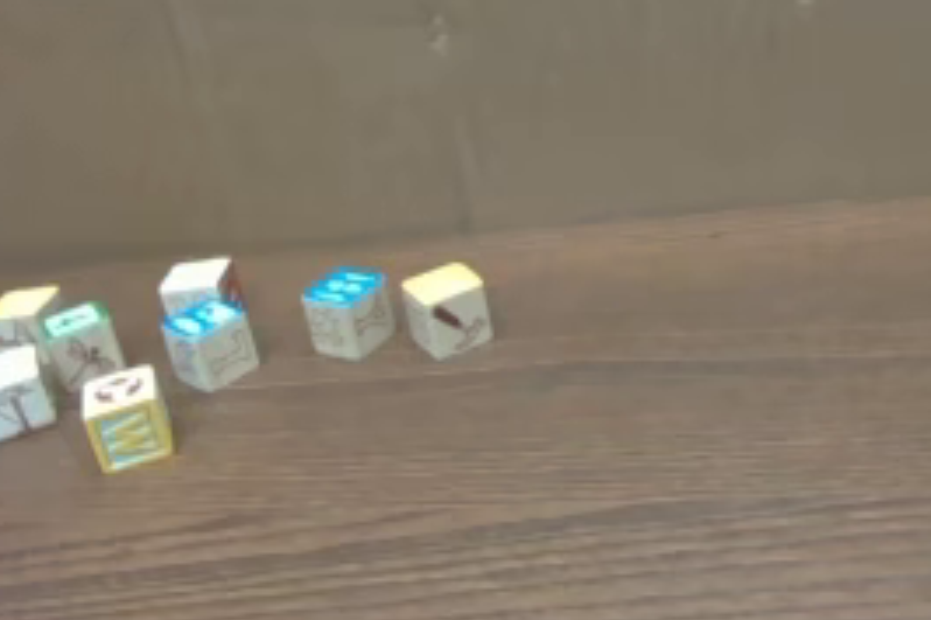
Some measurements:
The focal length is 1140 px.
(1) Can the hand, opened 0.9 inches, get around the cropped cube located at <348, 306>?
Solution: no
